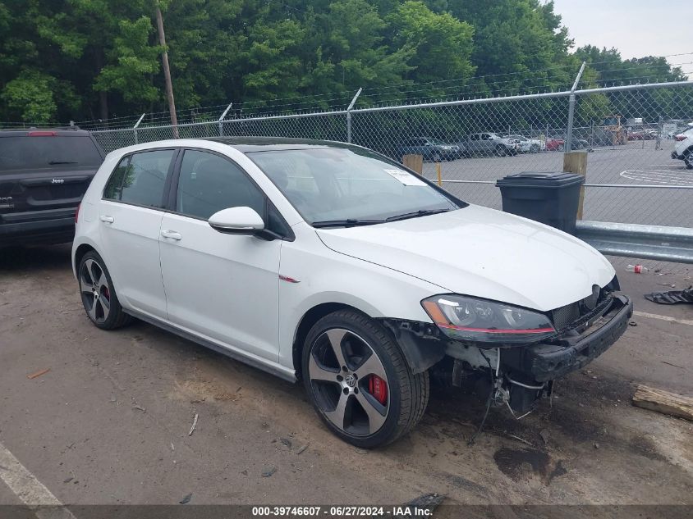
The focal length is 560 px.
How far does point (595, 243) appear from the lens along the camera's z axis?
564cm

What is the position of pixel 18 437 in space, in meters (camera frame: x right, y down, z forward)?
(-1.90, 1.03, 3.25)

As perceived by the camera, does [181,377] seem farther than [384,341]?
Yes

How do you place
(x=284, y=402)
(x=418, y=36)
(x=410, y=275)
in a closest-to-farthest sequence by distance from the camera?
(x=410, y=275), (x=284, y=402), (x=418, y=36)

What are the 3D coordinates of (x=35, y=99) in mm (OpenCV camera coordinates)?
(-11999, -6180, 21710)

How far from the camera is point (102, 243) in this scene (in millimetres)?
4592

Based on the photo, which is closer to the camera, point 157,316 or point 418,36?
point 157,316

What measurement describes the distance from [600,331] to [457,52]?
38636 mm

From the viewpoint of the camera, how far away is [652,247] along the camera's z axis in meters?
5.29

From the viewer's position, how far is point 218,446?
310cm

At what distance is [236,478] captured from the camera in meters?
2.81

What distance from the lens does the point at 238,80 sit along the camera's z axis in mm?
29496

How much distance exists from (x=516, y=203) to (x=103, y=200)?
389 cm

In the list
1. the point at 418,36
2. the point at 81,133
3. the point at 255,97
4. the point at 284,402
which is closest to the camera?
the point at 284,402

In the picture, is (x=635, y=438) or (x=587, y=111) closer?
(x=635, y=438)

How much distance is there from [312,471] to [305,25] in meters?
32.0

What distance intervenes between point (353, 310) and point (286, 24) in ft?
95.6

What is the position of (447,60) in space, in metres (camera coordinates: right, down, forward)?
(6.70, -13.30, 37.51)

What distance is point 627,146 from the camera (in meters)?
7.28

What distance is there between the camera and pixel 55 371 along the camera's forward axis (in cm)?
415

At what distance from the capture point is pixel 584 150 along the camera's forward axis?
6885 mm

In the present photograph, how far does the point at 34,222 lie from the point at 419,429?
18.1 ft

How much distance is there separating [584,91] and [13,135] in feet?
21.7
